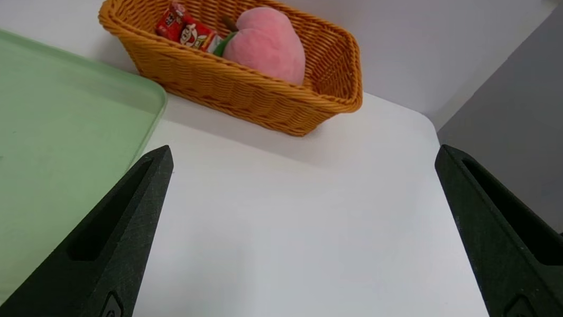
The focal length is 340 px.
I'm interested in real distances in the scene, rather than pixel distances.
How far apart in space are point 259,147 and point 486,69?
1.290 ft

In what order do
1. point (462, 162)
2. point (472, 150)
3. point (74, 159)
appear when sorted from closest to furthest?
1. point (462, 162)
2. point (74, 159)
3. point (472, 150)

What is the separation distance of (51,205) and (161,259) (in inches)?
4.10

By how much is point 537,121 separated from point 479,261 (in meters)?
0.660

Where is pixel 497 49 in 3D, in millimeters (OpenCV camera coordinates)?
(322, -162, 523)

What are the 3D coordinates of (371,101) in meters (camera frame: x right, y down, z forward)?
(0.146, -0.092, 0.567)

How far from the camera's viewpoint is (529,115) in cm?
60.5

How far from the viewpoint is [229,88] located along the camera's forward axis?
15.17 inches

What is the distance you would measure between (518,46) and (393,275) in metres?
0.407

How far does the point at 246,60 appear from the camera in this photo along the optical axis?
39.6 centimetres

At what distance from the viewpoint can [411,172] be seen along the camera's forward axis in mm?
480

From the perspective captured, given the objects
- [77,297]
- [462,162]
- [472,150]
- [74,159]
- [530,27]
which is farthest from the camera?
[472,150]

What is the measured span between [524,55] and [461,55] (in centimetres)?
10.2

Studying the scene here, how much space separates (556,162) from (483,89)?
8.97 inches

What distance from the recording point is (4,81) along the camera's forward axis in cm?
34.8

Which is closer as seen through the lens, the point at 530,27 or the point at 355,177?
the point at 355,177

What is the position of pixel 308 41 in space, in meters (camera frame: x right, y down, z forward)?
(0.039, -0.170, 0.506)

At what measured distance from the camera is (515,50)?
52.4cm

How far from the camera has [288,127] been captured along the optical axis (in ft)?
1.404

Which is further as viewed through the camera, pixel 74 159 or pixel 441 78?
pixel 441 78

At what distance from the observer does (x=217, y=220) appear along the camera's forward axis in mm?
328

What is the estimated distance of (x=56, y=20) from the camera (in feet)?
1.442

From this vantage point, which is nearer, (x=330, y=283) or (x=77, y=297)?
(x=77, y=297)
